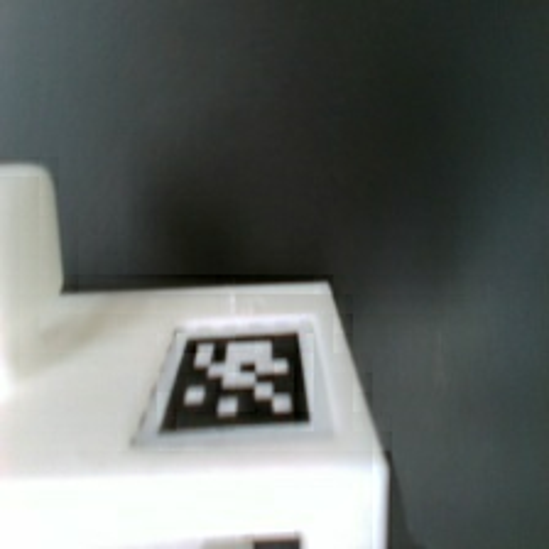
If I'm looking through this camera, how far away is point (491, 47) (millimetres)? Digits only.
91

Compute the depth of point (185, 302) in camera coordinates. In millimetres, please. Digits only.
87

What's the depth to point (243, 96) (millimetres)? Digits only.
88

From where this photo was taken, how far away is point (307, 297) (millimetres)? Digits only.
89

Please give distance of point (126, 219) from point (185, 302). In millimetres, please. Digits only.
18

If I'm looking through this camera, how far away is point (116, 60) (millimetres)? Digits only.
84

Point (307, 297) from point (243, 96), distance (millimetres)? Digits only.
30

